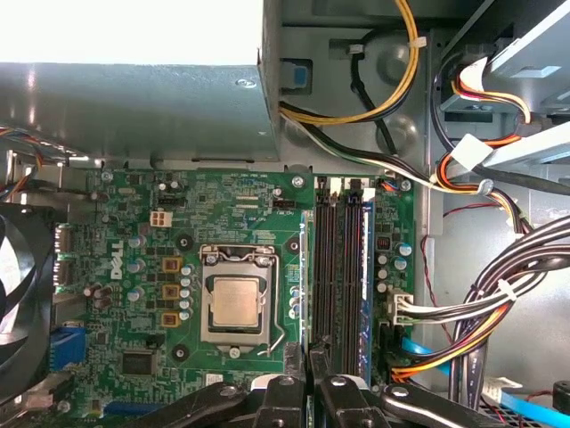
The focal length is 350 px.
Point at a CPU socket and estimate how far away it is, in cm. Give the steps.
Pixel: (240, 274)
Edge pixels: (239, 245), (239, 347)
Apparent size = 347 - 245 = 102 px
Physical size: about 6.8 cm
Depth = focal length * physical size / apparent size = 350 * 6.8 / 102 = 23.3 cm
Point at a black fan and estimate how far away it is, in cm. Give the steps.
Pixel: (27, 226)
Edge pixels: (27, 206), (27, 389)
Apparent size = 389 - 206 = 183 px
Physical size: about 9.1 cm
Depth = focal length * physical size / apparent size = 350 * 9.1 / 183 = 17.4 cm
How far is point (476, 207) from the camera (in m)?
0.25
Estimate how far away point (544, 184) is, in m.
0.17
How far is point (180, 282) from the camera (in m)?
0.24
